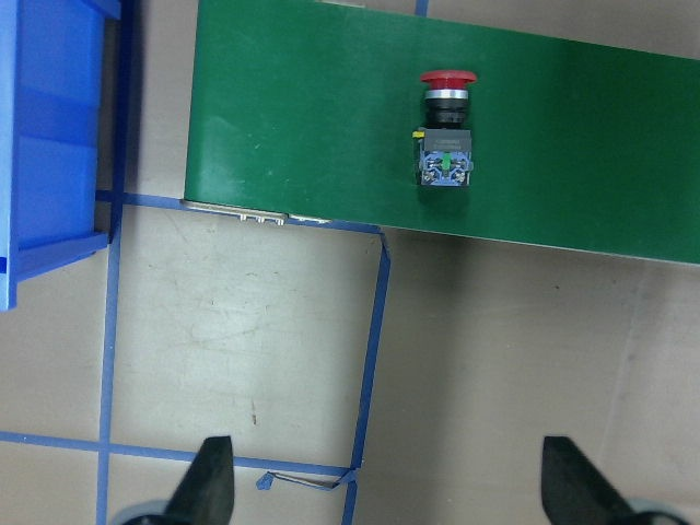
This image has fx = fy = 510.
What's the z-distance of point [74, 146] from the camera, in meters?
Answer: 0.391m
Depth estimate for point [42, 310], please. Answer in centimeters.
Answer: 45.8cm
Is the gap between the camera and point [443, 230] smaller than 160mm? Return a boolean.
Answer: False
